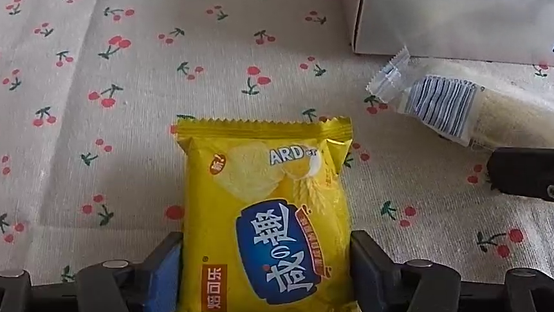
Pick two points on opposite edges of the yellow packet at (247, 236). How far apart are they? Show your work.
True size ≈ 4.8 cm
Edge pixels: (184, 237), (348, 235)
Size in the image = √((348 − 184)² + (237 − 235)²) = 164 px
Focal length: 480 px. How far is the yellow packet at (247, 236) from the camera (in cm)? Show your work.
Depth = focal length × true size ÷ size in the image = 480 × 4.8 ÷ 164 = 14.0 cm
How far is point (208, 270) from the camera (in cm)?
12.9
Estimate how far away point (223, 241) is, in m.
0.134
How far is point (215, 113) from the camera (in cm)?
20.8
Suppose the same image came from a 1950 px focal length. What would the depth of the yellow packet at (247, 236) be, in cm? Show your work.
Depth = focal length × true size ÷ size in the image = 1950 × 4.8 ÷ 164 = 57.1 cm
